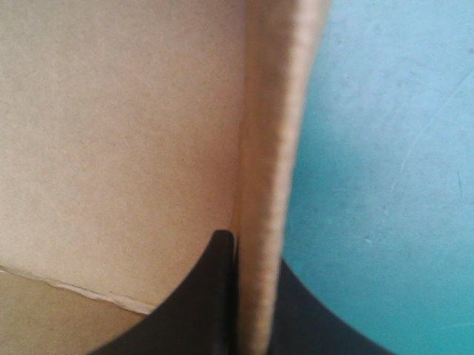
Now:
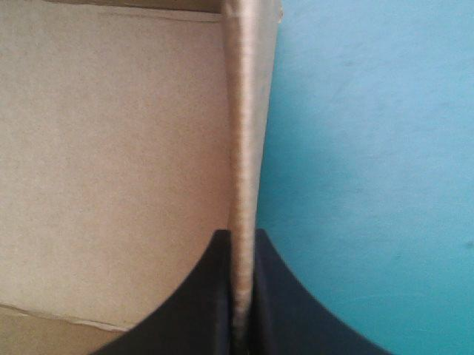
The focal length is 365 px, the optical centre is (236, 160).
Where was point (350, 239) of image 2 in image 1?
[465, 260]
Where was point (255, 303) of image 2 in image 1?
on the gripper
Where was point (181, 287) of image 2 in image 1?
on the gripper
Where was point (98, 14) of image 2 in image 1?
out of view
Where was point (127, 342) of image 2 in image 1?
on the gripper
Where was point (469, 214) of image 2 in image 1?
out of view
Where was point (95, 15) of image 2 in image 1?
out of view
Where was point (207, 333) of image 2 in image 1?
on the gripper
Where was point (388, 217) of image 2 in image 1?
out of view
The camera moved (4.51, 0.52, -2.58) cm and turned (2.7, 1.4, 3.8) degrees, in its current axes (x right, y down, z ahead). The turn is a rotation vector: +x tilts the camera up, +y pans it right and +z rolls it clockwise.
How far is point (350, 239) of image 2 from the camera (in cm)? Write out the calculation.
Match in image 1: (465, 260)
Lens distortion: small
Corrected for the turn = (465, 260) rotated by (-2.7, -1.4, -3.8) degrees = (462, 262)
Shift in x = 462 − 350 = 112 px
Pixels from centre = 462 − 236 = 226 px
Depth = (focal length × move right − pixels from centre × move ahead) / shift = (365 × 4.51 − 226 × (-2.58)) / 112 = (1646.15 − (-583.08)) / 112 = 2229.23 / 112 = 19.9 cm
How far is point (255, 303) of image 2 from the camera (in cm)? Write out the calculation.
Match in image 1: it moves with the camera, so can't triangulate
Depth ≈ 8.0 cm
